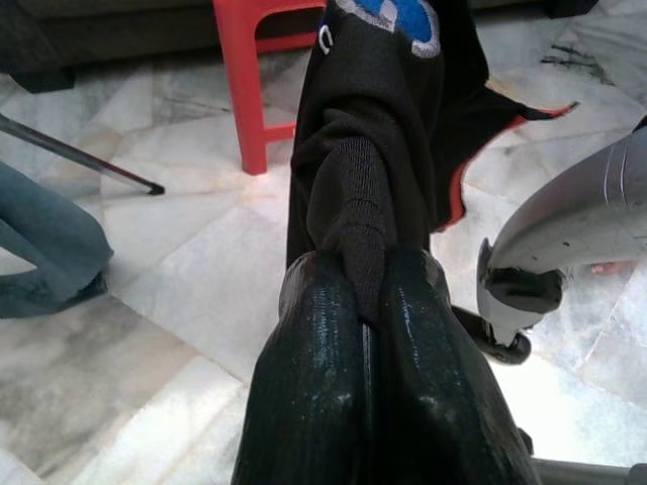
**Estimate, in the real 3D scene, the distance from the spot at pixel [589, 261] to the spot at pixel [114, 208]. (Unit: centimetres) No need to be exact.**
Approximately 88cm

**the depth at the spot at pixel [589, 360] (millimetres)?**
Approximately 732mm

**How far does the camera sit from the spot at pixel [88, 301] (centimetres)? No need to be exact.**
Approximately 79cm

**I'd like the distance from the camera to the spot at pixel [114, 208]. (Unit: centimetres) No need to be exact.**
Approximately 89cm

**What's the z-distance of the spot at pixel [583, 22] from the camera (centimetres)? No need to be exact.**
Approximately 118cm

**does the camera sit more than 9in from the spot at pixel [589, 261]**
Yes

